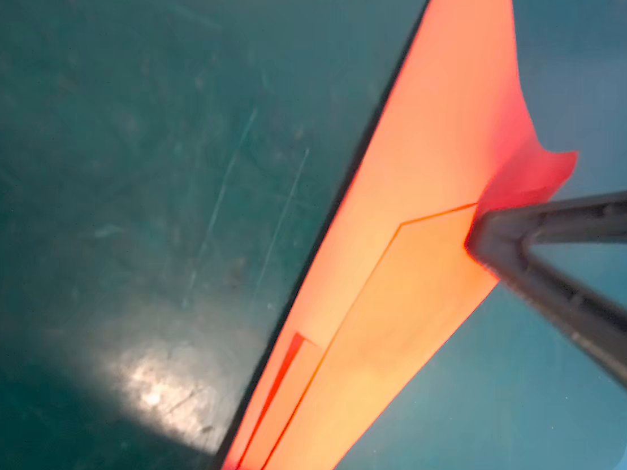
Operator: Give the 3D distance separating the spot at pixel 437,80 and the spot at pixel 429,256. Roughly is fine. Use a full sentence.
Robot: The direct distance between the spot at pixel 437,80 and the spot at pixel 429,256 works out to 4 cm.
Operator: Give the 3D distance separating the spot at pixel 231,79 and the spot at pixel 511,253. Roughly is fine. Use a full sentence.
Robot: The direct distance between the spot at pixel 231,79 and the spot at pixel 511,253 works out to 10 cm.
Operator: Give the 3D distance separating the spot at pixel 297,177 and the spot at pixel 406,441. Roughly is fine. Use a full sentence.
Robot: The direct distance between the spot at pixel 297,177 and the spot at pixel 406,441 works out to 10 cm.
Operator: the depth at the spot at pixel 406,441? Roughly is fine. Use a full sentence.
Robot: The spot at pixel 406,441 lies at roughly 13 cm from the camera.
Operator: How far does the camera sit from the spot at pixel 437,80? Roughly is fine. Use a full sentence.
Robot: Along the camera's viewing axis, the spot at pixel 437,80 is 11 cm out.
